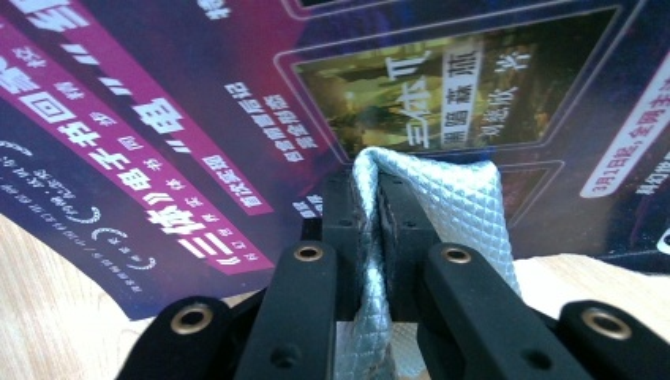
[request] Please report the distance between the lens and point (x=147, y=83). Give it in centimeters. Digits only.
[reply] 10.3
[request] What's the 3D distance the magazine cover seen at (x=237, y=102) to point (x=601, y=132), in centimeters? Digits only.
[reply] 12.3
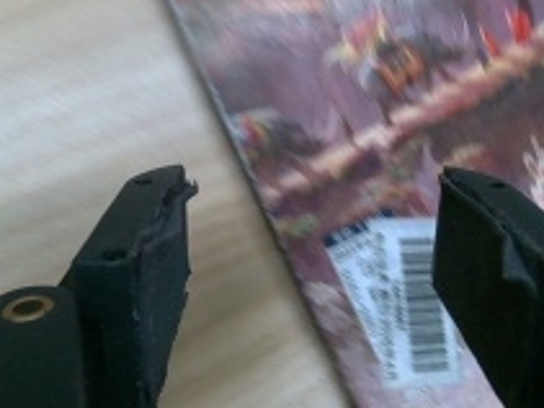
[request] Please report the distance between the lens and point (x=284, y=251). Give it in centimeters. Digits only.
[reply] 13.9
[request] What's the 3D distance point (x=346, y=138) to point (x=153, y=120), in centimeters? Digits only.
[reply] 5.1
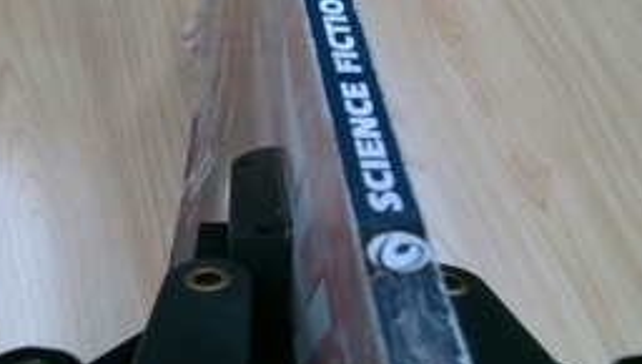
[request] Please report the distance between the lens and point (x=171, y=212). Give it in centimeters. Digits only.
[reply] 29.9
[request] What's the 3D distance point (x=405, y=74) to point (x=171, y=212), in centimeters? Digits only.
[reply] 17.4
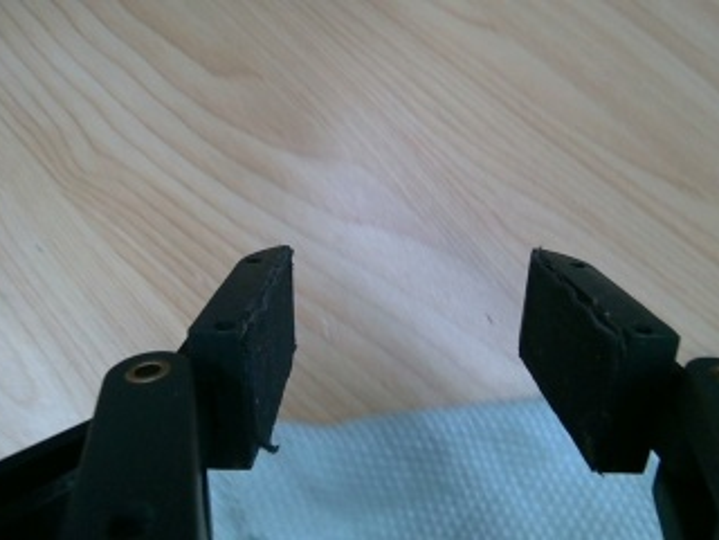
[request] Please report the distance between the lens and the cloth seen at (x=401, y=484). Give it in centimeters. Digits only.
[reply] 14.1
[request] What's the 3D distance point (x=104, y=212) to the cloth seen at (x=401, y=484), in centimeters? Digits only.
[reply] 13.3
